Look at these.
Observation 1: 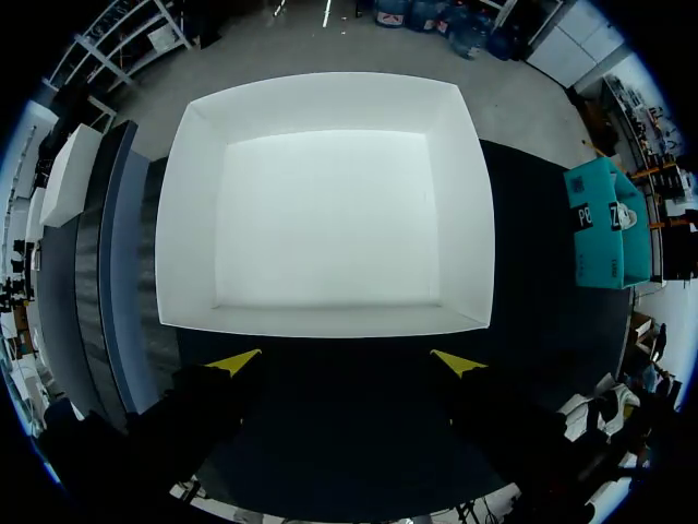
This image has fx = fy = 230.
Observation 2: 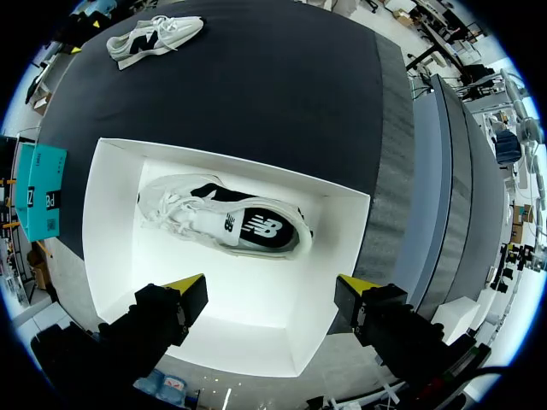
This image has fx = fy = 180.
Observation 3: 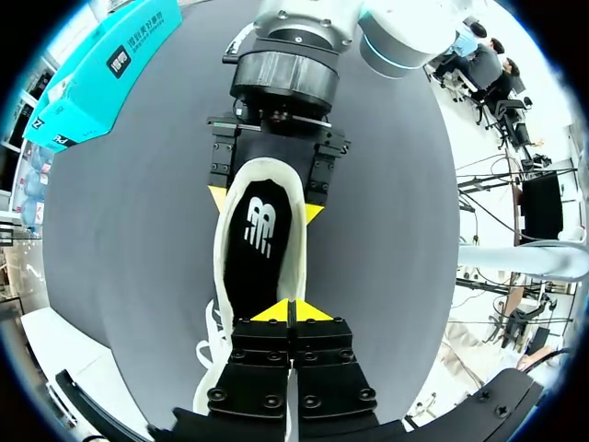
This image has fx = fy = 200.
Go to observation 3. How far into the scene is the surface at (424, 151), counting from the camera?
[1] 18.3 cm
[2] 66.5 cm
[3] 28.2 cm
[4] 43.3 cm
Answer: 3
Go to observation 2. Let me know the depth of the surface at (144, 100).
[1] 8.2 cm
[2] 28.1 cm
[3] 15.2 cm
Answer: 2
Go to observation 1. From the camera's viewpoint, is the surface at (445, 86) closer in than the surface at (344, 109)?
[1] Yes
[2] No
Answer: 1
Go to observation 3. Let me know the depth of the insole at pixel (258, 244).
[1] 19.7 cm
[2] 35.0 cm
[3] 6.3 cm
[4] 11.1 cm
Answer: 1
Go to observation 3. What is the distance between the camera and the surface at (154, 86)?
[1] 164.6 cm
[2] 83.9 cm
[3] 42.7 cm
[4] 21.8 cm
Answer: 4
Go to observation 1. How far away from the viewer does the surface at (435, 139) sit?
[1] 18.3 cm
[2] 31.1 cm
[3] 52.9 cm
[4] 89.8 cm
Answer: 2
